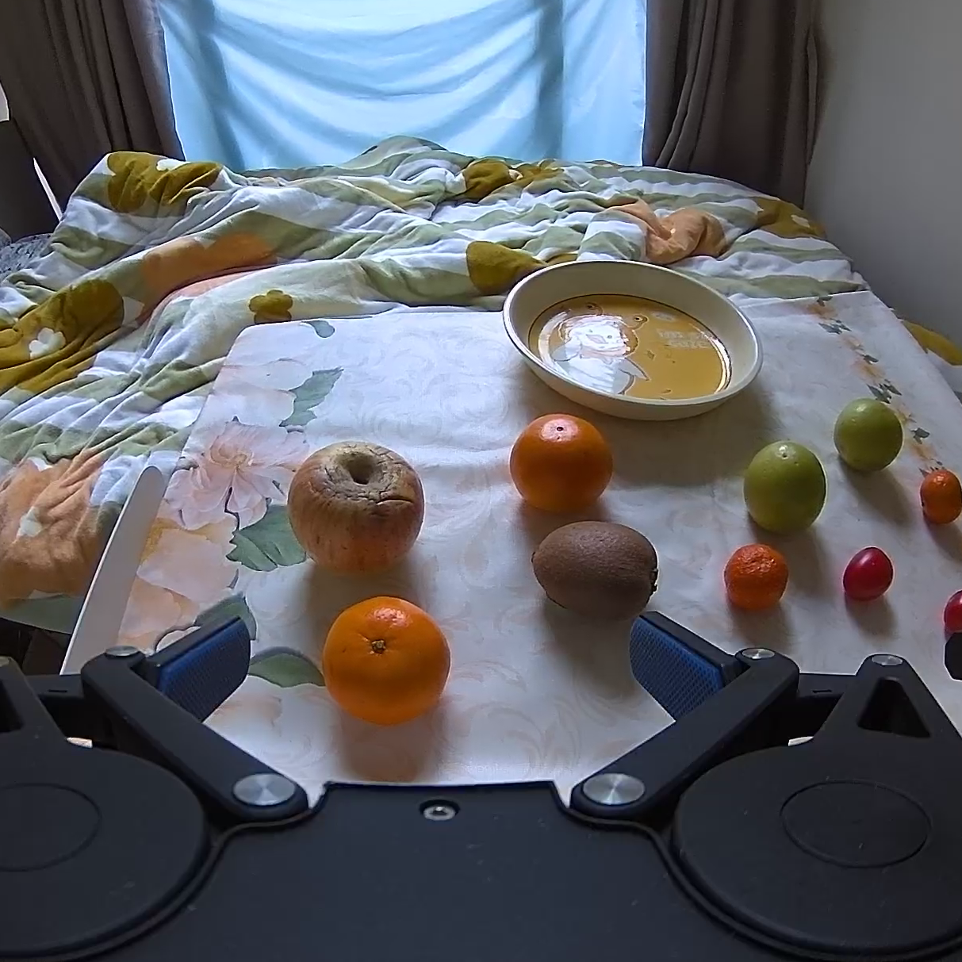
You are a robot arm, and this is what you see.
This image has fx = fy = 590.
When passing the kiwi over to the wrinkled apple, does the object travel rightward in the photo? no
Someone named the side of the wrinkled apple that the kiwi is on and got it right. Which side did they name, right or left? right
